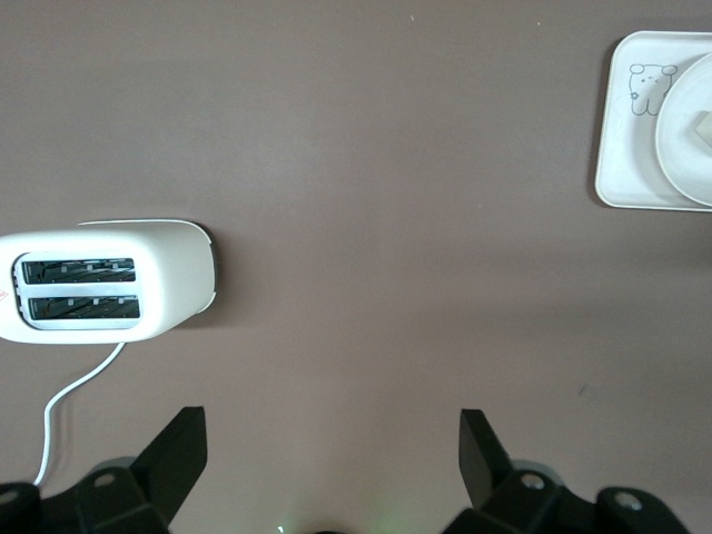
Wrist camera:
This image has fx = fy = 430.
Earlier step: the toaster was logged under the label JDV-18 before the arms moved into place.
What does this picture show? Two black gripper parts at the bottom edge face a plain grey-brown surface with a white two-slot toaster on the left and a white tray holding a round white dish at the upper right.
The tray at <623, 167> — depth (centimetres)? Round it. 58
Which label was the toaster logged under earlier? JDV-18
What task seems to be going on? It looks like a kitchen task involving the toaster and the dish, perhaps making or serving toast, though no action is under way yet.
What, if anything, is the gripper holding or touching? The gripper isn't holding or touching anything.
